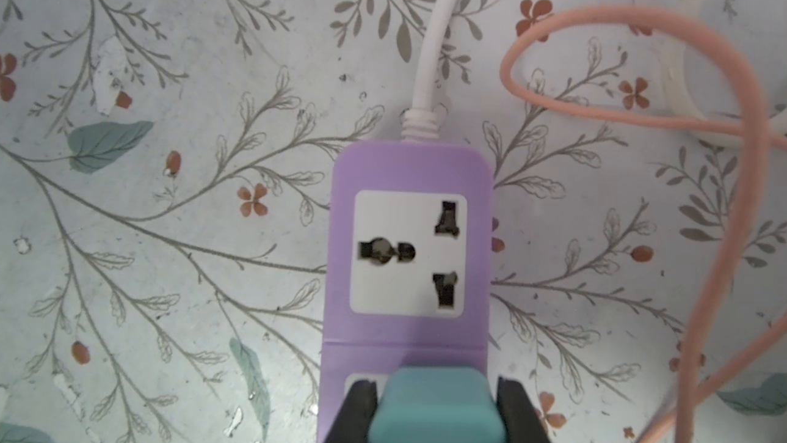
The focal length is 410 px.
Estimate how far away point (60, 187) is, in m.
0.154
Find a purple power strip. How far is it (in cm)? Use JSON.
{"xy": [370, 343], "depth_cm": 11.5}
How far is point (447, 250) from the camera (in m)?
0.119
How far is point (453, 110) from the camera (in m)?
0.156
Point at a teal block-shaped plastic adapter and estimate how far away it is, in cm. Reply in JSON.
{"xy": [435, 424], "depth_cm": 7.7}
